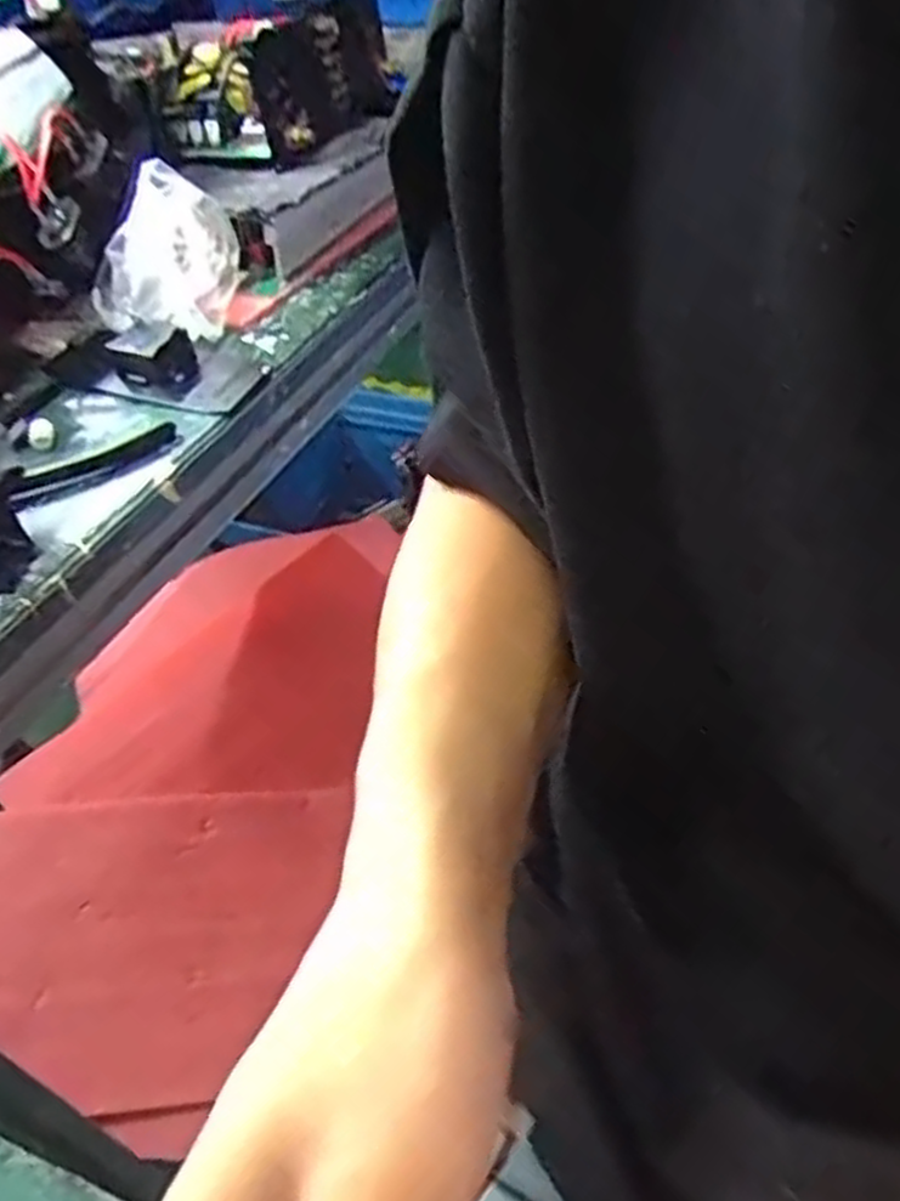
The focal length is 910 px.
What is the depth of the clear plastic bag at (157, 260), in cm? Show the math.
Opposite edges: (170, 166), (119, 334)
Physical size ≈ 10.4 cm
Apparent size = √((170 - 119)² + (334 - 166)²) = 176 px
Depth = focal length · physical size / apparent size = 910 · 10.4 / 176 = 53.8 cm
